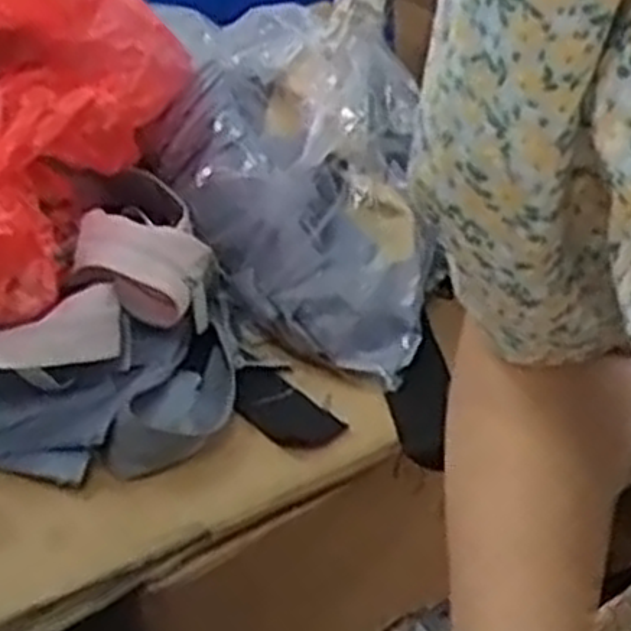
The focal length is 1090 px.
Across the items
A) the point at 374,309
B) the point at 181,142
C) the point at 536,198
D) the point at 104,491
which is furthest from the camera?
the point at 181,142

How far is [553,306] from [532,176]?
0.184ft

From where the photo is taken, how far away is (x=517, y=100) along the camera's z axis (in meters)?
0.282

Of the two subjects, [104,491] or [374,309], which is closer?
[104,491]

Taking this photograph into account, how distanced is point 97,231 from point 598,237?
328mm

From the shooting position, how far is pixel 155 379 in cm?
60.4

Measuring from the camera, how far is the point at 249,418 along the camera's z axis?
0.593m

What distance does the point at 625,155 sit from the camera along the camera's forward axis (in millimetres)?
271

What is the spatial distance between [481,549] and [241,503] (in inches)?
8.69

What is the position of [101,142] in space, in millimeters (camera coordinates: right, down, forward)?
(-121, -98, 619)

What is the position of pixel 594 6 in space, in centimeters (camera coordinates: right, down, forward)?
(6.4, -7.1, 26.0)

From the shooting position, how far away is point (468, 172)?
1.013 feet

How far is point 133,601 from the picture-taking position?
53.4 centimetres

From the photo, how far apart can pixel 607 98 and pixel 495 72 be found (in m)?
0.028

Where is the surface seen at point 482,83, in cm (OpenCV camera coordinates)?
(4.3, -5.9, 28.8)

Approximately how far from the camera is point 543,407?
37.6 centimetres

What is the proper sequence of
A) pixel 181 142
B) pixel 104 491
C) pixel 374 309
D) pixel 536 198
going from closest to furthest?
pixel 536 198 → pixel 104 491 → pixel 374 309 → pixel 181 142

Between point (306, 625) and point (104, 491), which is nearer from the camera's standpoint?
point (104, 491)

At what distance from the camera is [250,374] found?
24.34 inches

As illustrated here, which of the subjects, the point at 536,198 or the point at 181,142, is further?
the point at 181,142

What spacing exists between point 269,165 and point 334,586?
253mm

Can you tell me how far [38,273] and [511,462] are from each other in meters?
0.304

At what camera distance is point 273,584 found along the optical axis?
597 millimetres
